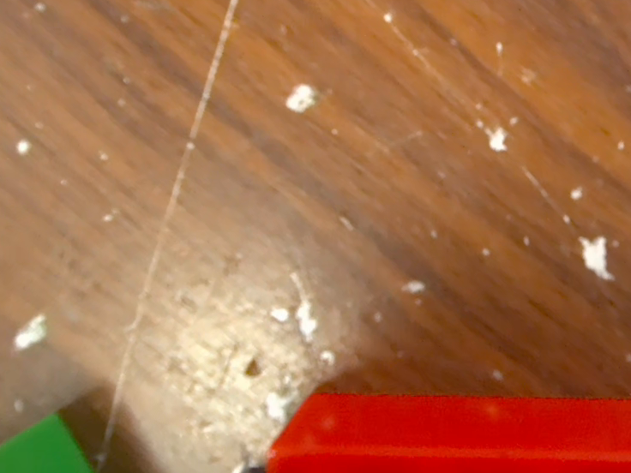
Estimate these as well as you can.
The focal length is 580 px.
the spot at (409, 472) camera range (m): 0.082
point-to-point distance the spot at (623, 472)–the spot at (189, 71) (m): 0.090
measured distance the spot at (535, 267) to the spot at (331, 234) (m): 0.035
the spot at (189, 71)-the spot at (623, 472) closer to camera: spot at (623, 472)
d(the spot at (488, 332), the spot at (409, 472)) (m): 0.026
estimated depth of the spot at (331, 234) (m): 0.102
the spot at (488, 332) z-depth (m): 0.096
